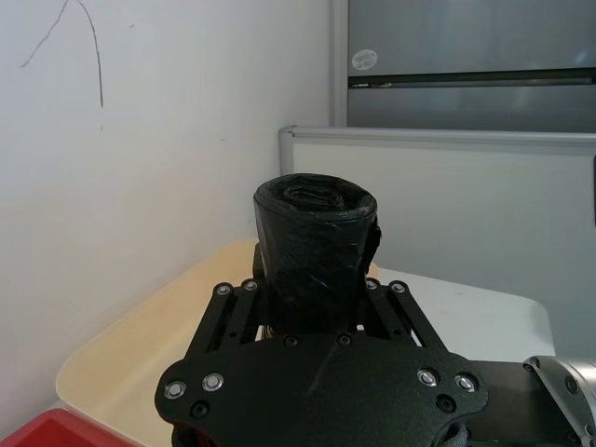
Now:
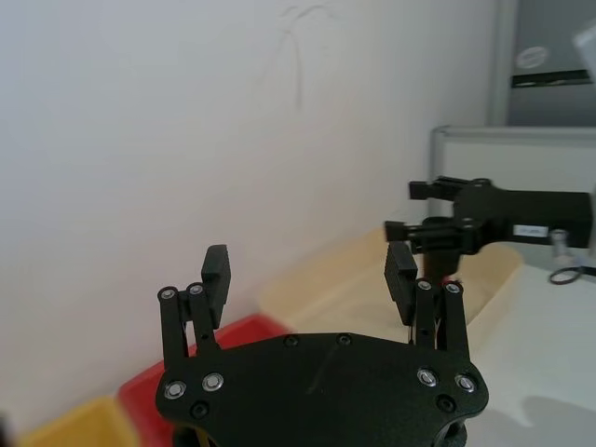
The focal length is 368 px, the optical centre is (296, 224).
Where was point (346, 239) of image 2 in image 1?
[191, 262]
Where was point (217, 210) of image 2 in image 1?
out of view
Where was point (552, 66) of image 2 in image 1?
[381, 70]
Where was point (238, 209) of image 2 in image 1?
[16, 250]
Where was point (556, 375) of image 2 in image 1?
hidden
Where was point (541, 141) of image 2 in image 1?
[381, 141]
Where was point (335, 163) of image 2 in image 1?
[166, 173]
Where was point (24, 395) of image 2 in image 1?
out of view
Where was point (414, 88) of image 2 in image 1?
[255, 84]
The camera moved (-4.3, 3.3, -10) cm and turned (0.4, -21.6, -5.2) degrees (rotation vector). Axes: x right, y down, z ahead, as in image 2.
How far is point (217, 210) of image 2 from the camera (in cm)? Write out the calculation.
In image 1: out of view, so can't triangulate
Estimated depth ~ 50.9 cm
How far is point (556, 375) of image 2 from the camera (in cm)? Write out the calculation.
In image 1: hidden, so can't triangulate
Estimated depth ~ 46.9 cm
